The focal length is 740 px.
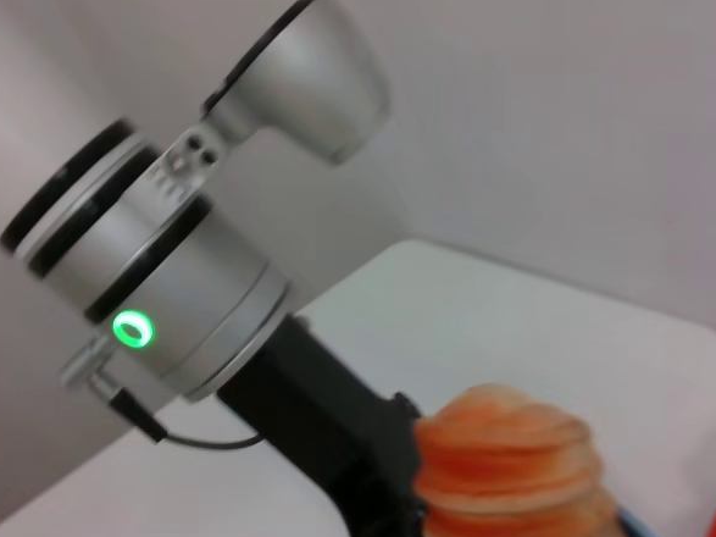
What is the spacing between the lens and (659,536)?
0.399 meters

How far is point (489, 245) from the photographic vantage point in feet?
2.310

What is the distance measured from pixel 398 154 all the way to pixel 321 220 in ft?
0.796

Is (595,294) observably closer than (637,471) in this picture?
No

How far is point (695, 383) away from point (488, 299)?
0.212m

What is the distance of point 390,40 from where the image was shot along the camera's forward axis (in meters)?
0.638

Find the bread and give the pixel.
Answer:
[512,477]

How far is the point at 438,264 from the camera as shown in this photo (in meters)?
0.757

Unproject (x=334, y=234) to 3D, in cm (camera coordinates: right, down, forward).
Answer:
(-3.0, -4.3, 95.3)

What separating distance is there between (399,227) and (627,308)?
12.14 inches

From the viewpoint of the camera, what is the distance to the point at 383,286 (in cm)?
76.3

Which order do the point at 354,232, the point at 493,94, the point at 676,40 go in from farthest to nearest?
the point at 354,232, the point at 493,94, the point at 676,40

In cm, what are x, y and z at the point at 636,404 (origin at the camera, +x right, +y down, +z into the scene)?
(18.3, 9.0, 48.8)

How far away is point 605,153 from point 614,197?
3.5 centimetres

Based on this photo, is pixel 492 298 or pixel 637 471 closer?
pixel 637 471

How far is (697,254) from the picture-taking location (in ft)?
1.620

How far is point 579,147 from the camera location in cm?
53.0

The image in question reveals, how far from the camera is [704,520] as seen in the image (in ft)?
1.305
